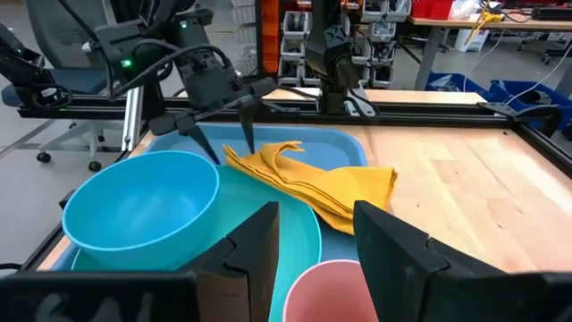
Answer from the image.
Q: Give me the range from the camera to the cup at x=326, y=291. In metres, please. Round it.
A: 0.22 metres
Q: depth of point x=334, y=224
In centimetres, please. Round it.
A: 35 centimetres
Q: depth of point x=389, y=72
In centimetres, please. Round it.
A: 214 centimetres
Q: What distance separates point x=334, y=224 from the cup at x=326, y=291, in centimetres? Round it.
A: 13 centimetres
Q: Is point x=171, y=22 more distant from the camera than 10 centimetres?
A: yes
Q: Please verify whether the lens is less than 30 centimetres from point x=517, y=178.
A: no
